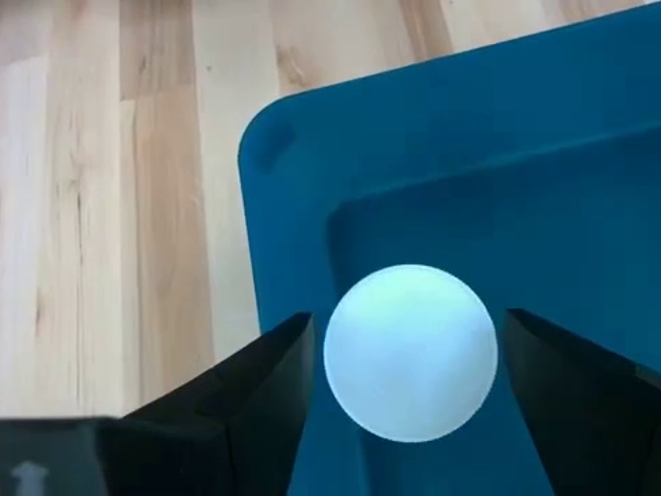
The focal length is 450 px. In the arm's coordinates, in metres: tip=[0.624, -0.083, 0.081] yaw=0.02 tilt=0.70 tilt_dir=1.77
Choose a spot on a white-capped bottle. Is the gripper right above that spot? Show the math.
White-capped bottle: at (409, 350)
Spot straight below the gripper: (407, 334)
Gap right in the image ≈ 0.001 m
Gap up in the image ≈ -0.005 m
Image right, in the arm's axes = (cos(yaw), sin(yaw)) = (cos(0.02), sin(0.02)) = (1.000, 0.020)
Image up, in the arm's axes = (-sin(yaw), cos(yaw)) = (-0.020, 1.000)
Move = gap right × image right + gap up × image up = 0.001 × (1.000, 0.020) + (-0.005) × (-0.020, 1.000) = (0.001, -0.005) m
Goal = tip + move = (0.624, -0.083) + (0.001, -0.005) = (0.625, -0.088) m
Length of the move = √(0.001² + (-0.005)²) = 0.005 m
Lined up (within 0.02 m)? 0.005 < 0.02, so yes
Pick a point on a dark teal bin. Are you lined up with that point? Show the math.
Dark teal bin: at (581, 181)
Spot straight below the gripper: (407, 334)
Gap right in the image ≈ 0.073 m
Gap up in the image ≈ 0.073 m
Image right, in the arm's axes = (cos(yaw), sin(yaw)) = (cos(0.02), sin(0.02)) = (1.000, 0.020)
Image up, in the arm's axes = (-sin(yaw), cos(yaw)) = (-0.020, 1.000)
Move = gap right × image right + gap up × image up = 0.073 × (1.000, 0.020) + 0.073 × (-0.020, 1.000) = (0.072, 0.074) m
Goal = tip + move = (0.624, -0.083) + (0.072, 0.074) = (0.696, -0.009) m
Length of the move = √(0.072² + 0.074²) = 0.103 m
Lined up (within 0.02 m)? 0.103 ≥ 0.02, so no
